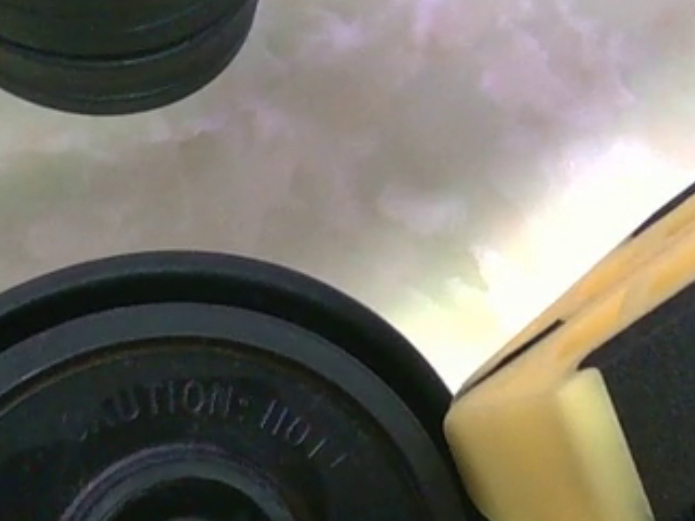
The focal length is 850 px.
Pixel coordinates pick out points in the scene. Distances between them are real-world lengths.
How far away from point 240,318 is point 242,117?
14.0cm

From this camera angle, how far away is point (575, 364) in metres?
0.081

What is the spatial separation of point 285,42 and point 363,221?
5.7 cm

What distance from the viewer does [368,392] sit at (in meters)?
0.108

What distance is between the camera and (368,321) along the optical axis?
0.376ft

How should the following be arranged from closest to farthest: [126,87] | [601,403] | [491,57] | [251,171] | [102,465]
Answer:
1. [601,403]
2. [102,465]
3. [126,87]
4. [251,171]
5. [491,57]

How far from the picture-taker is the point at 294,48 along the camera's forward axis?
0.249 metres

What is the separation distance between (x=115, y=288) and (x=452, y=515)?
0.171 feet

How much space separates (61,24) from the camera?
0.179 meters

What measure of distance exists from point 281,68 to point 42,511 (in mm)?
170

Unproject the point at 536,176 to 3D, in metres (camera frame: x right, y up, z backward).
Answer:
(0.058, 0.026, -0.259)

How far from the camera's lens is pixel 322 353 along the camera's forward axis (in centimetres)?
10.9

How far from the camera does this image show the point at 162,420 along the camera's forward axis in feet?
0.341

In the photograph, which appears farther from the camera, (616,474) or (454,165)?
(454,165)

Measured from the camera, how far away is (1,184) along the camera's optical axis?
0.221 meters

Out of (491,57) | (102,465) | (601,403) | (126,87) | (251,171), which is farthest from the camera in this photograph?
(491,57)

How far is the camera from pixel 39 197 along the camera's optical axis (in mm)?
222

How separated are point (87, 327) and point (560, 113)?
196 mm

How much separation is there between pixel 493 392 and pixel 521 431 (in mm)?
11

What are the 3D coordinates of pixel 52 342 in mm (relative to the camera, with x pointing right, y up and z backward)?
(-36, -10, -105)

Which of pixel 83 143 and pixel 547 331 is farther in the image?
pixel 83 143

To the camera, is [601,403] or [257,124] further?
[257,124]

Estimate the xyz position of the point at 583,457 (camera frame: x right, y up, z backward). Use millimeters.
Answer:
(22, -19, -78)
